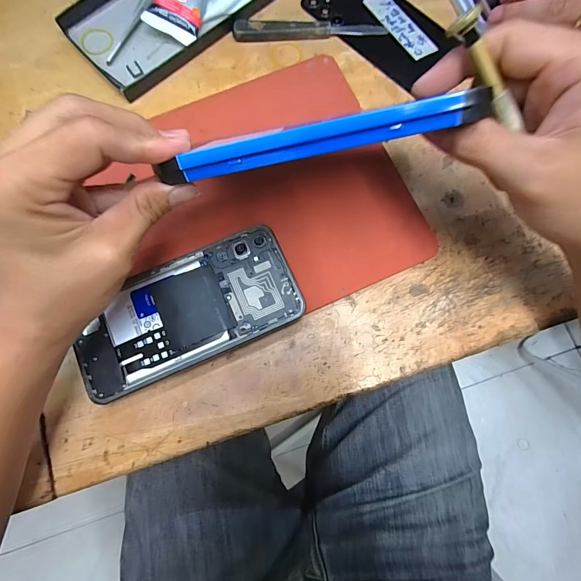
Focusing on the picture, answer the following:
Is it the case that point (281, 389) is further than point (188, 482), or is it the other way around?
point (188, 482)

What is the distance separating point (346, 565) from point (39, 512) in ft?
3.080

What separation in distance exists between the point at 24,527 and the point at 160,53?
1122 mm

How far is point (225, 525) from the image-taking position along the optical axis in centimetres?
32.6

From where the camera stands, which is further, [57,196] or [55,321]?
[55,321]

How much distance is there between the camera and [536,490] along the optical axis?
87.3 centimetres

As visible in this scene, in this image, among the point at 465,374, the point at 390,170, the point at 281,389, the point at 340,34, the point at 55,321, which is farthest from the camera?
the point at 465,374

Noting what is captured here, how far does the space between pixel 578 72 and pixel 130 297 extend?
0.905 ft

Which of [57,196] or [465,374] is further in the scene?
[465,374]

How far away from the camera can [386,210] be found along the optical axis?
10.35 inches

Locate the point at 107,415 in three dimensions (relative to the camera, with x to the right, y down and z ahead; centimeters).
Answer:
(-12.9, 8.8, 23.9)

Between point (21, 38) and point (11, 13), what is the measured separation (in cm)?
2.8

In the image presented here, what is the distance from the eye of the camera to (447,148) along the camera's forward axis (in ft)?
0.581

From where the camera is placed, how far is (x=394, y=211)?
0.263m

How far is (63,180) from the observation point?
5.66 inches

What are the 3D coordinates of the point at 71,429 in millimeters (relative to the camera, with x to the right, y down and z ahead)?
(-154, 98, 238)

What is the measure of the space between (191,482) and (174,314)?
0.591 ft

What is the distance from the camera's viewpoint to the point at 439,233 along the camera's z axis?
26.8 centimetres

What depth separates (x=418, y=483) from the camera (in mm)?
370

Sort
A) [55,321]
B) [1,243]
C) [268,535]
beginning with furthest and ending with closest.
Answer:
1. [268,535]
2. [55,321]
3. [1,243]

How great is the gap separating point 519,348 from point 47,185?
1069 millimetres

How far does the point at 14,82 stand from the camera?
29.0cm

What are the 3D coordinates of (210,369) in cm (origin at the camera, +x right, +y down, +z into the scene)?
(-5.9, 5.7, 24.7)
